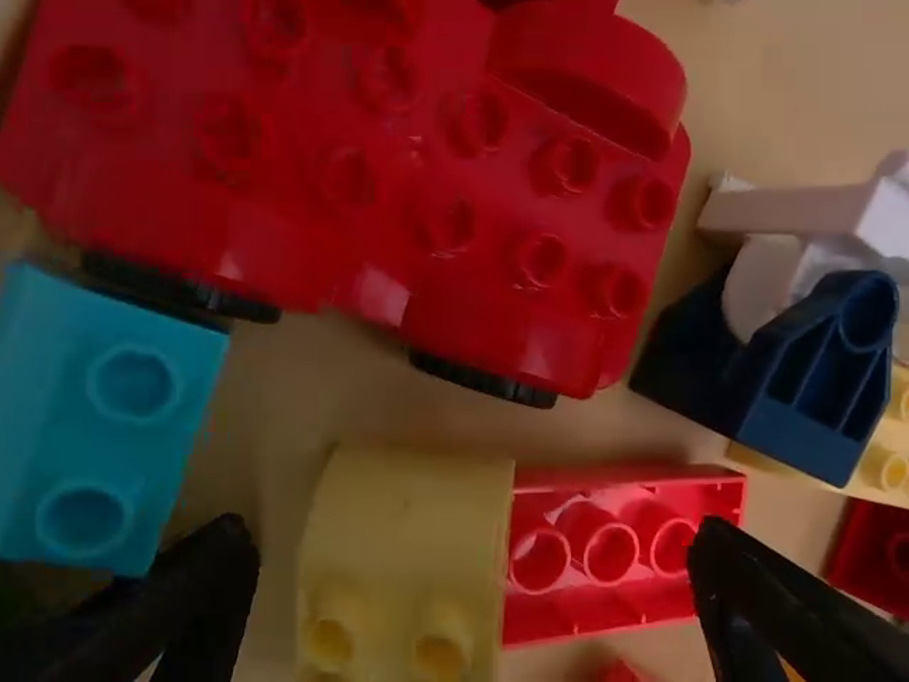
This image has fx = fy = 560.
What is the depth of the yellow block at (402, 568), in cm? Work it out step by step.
True span: about 3.3 cm
Opposite edges: (298, 561), (503, 576)
Apparent span = sqrt((503 - 298)^2 + (576 - 561)^2) = 206 px
Depth = focal length * true span / apparent span = 560 * 3.3 / 206 = 9.0 cm
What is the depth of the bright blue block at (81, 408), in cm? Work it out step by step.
True span: about 3.2 cm
Opposite edges: (31, 558), (119, 300)
Apparent span = sqrt((119 - 31)^2 + (558 - 300)^2) = 273 px
Depth = focal length * true span / apparent span = 560 * 3.2 / 273 = 6.6 cm
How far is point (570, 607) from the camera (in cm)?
11.5
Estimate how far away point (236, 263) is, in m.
0.070
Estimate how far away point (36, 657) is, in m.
0.054
